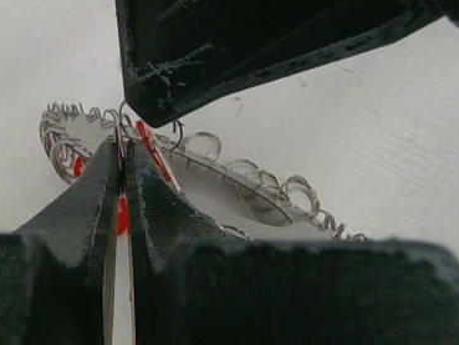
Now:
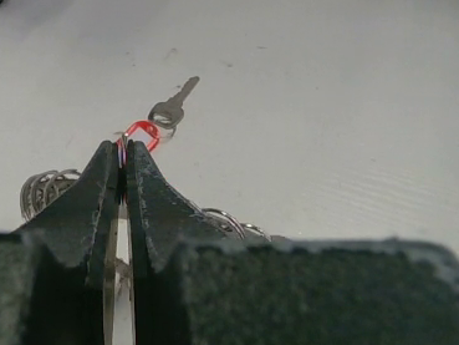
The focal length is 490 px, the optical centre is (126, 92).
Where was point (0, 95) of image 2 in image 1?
[29, 61]
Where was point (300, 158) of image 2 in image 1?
[376, 226]
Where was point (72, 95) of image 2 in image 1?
[111, 79]
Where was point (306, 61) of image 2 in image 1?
[403, 97]
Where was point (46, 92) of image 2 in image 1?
[82, 70]
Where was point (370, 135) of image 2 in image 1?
out of view
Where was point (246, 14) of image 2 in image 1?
hidden
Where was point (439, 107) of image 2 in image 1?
out of view
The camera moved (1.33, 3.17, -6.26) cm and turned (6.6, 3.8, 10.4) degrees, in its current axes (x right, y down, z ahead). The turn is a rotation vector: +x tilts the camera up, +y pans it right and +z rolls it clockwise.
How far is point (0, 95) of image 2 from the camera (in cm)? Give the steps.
In image 1: (29, 61)
Lens distortion: small
Without the rotation = (29, 61) rotated by (-6.6, -3.8, -10.4) degrees = (-4, 139)
Shift in y = 139 − 95 = 44 px
Pixels from centre = 139 − 92 = 47 px
Depth = (focal length × move down − pixels from centre × move ahead) ÷ shift = (490 × 3.17 − 47 × (-6.26)) ÷ 44 = (1553.3 − (-294.22)) ÷ 44 = 1847.52 ÷ 44 = 42.0 cm
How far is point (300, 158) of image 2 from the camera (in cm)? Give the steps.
In image 1: (376, 226)
Lens distortion: small
Without the rotation = (376, 226) rotated by (-6.6, -3.8, -10.4) degrees = (369, 238)
Shift in y = 238 − 158 = 80 px
Pixels from centre = 238 − 92 = 146 px
Depth = (focal length × move down − pixels from centre × move ahead) ÷ shift = (490 × 3.17 − 146 × (-6.26)) ÷ 80 = (1553.3 − (-913.96)) ÷ 80 = 2467.26 ÷ 80 = 30.8 cm
